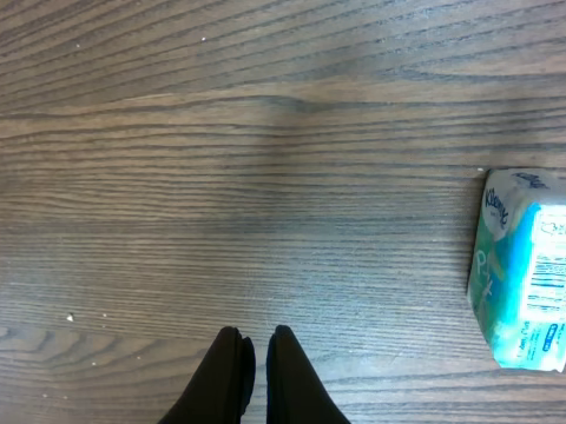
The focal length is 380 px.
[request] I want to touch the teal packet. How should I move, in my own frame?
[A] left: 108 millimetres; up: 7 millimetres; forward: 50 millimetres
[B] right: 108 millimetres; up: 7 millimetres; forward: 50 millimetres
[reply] B
